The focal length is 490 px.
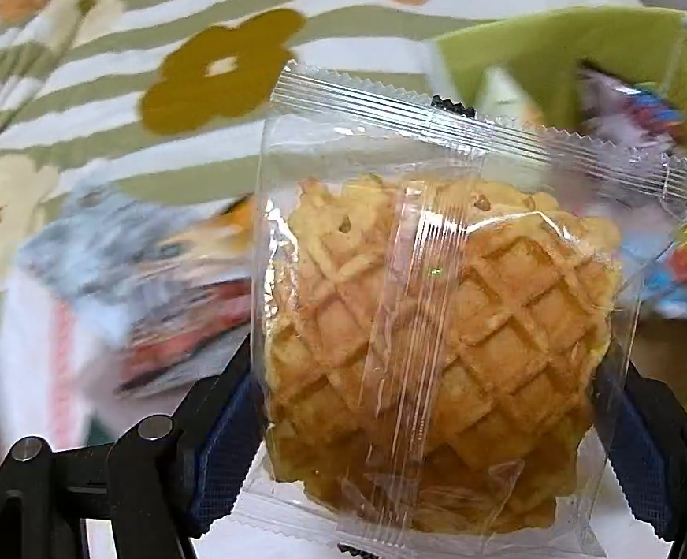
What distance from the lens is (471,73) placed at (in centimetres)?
32.3

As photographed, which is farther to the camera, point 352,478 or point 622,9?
point 622,9

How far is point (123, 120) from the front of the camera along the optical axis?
0.699 metres

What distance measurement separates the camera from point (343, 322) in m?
0.102

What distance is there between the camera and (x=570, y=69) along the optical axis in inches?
13.46

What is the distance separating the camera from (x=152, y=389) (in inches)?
11.40

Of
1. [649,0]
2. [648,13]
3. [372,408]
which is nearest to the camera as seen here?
[372,408]

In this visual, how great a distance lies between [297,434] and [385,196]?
0.058 meters

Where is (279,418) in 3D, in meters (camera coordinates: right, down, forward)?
(-0.016, 0.032, 0.109)

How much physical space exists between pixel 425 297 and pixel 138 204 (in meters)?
0.332

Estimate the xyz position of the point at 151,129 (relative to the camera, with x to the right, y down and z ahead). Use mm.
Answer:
(-301, -214, 677)

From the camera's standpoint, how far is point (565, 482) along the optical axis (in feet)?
0.310

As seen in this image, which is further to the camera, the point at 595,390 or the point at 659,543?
the point at 659,543

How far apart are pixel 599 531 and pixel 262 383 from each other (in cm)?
30.2

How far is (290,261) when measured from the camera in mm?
107

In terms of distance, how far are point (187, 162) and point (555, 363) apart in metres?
0.623

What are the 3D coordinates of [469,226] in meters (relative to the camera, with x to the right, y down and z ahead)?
(0.025, -0.011, 0.096)

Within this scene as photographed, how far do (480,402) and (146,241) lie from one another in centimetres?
30.4

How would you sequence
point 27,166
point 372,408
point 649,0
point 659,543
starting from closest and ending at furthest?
point 372,408
point 659,543
point 27,166
point 649,0

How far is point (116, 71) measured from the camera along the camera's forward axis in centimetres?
76.4

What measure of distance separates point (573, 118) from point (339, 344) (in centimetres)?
38.0

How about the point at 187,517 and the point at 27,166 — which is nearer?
the point at 187,517

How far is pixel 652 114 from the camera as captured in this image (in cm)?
30.6
